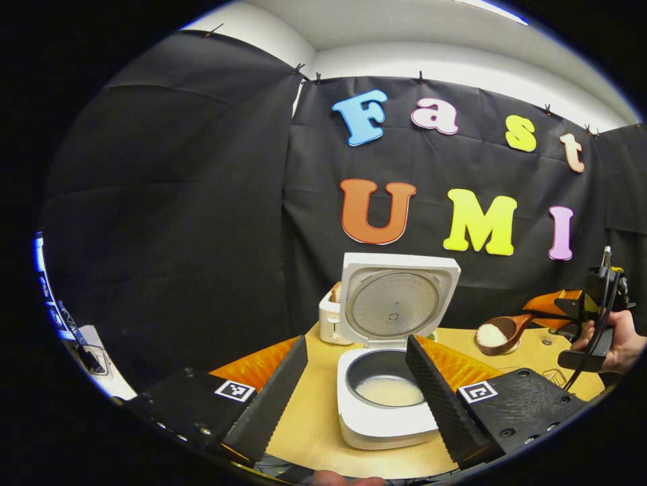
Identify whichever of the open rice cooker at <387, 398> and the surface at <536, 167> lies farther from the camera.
the surface at <536, 167>
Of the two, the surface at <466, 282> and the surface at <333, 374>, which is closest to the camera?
the surface at <333, 374>
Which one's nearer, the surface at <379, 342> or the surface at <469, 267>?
the surface at <379, 342>
